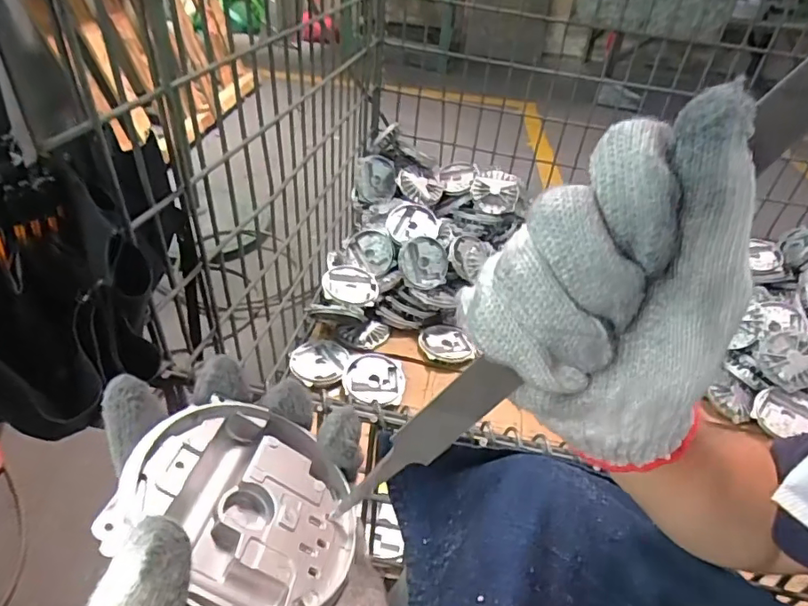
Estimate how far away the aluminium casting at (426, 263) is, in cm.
110.5
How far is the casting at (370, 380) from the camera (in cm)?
96.3
